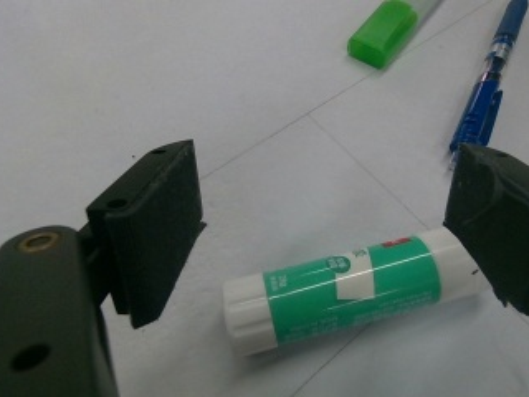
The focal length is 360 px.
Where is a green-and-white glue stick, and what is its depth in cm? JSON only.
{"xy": [319, 296], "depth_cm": 11.5}
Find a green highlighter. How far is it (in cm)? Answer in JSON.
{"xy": [379, 38], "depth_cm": 19.2}
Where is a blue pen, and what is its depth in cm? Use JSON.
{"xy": [475, 128], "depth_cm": 16.8}
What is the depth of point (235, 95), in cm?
18.8
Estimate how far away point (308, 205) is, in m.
0.158
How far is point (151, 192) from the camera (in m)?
0.079
